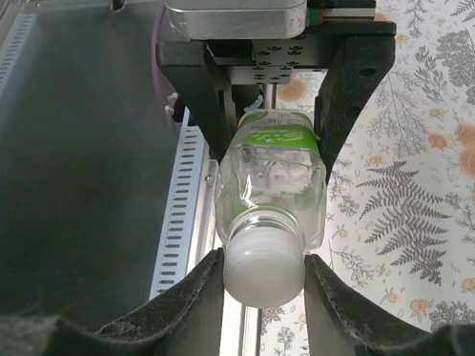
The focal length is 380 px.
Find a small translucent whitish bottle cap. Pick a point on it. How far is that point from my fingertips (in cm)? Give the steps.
Where the fingertips would meet: at (265, 261), depth ≈ 14.9 cm
Small translucent whitish bottle cap: at (264, 255), depth ≈ 13.5 cm
Ahead = object depth − fingertip depth = 13.5 − 14.9 = -1.4 cm
Right of the fingertips ≈ 0.0 cm
Down from the fingertips ≈ -0.4 cm
Straight-line distance = √(ahead² + right² + down²) = √((-1.4)² + 0.0² + (-0.4)²) = 1.5 cm
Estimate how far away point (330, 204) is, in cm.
45.3
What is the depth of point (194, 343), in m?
0.086
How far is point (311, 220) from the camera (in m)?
0.181
